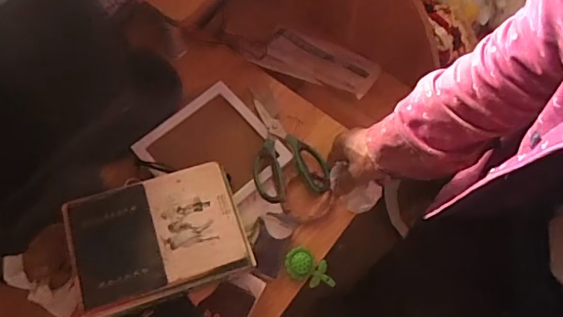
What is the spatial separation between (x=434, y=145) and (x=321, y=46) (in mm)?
445

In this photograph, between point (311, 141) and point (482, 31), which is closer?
point (311, 141)

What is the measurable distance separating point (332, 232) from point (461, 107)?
0.875 feet

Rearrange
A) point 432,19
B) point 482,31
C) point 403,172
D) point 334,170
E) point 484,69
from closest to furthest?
point 484,69 < point 403,172 < point 334,170 < point 432,19 < point 482,31

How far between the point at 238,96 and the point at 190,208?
0.22 metres

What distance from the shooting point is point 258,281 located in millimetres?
660

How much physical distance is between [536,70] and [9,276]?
697 millimetres

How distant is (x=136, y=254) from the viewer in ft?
1.92

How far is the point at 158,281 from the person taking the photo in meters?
0.57

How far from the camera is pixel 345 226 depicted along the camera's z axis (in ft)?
2.34

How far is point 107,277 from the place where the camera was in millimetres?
568

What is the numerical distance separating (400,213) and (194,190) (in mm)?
829

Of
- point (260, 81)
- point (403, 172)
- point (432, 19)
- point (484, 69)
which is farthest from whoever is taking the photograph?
point (432, 19)

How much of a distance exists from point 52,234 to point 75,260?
0.08m

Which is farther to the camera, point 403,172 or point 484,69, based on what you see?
point 403,172

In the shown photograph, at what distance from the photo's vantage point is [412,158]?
60.5 centimetres

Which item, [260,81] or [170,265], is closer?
[170,265]

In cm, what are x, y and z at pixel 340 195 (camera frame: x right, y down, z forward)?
(8.6, 5.5, 70.8)

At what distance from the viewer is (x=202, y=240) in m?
0.60

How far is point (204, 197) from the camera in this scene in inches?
24.72

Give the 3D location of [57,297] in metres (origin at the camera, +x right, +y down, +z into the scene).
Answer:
(-0.296, 0.184, 0.636)

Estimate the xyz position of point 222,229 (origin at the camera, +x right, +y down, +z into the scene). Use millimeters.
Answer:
(-75, 89, 611)

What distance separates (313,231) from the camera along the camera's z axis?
70.2cm
